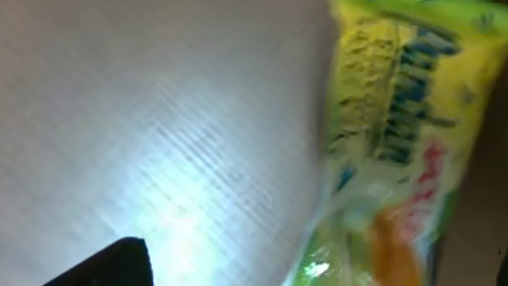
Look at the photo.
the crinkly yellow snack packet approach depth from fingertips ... 0.051 meters
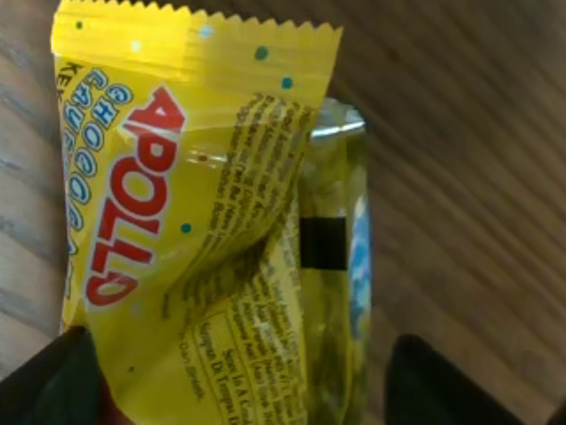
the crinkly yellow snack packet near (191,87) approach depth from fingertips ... 0.007 meters
